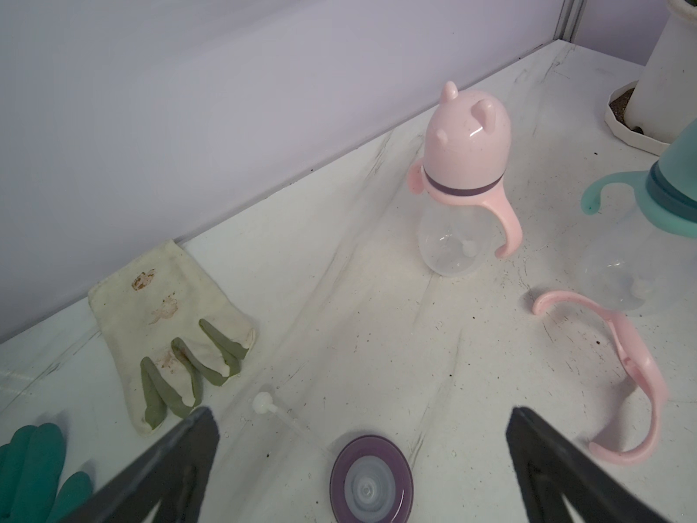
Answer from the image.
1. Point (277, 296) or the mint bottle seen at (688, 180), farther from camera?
point (277, 296)
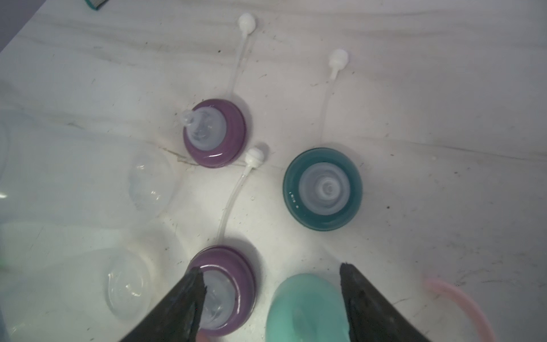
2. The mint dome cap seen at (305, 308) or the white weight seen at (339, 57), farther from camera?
white weight
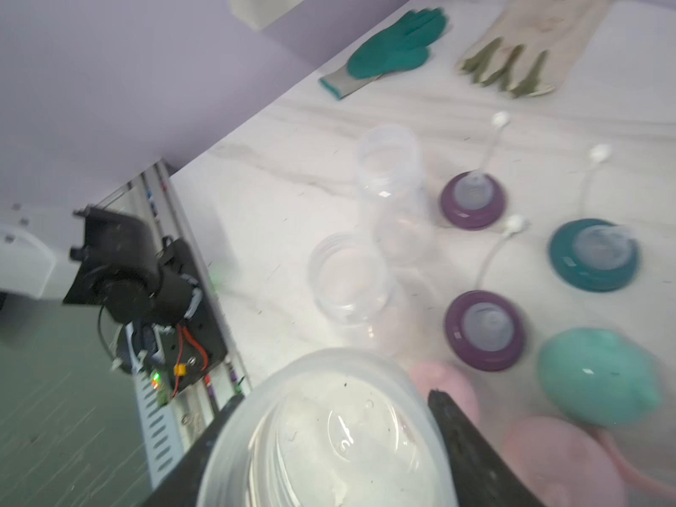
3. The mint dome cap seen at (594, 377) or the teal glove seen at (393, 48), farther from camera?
teal glove
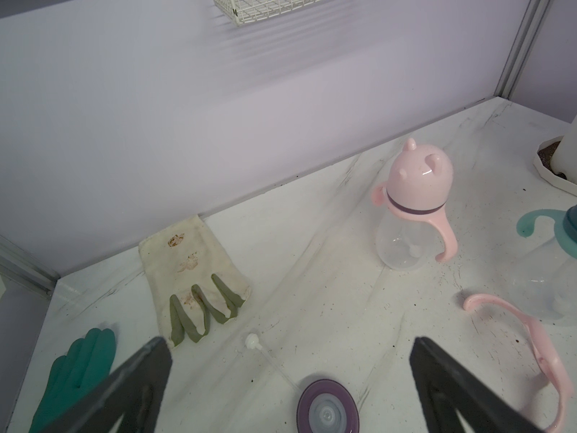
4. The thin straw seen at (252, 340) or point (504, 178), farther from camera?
point (504, 178)
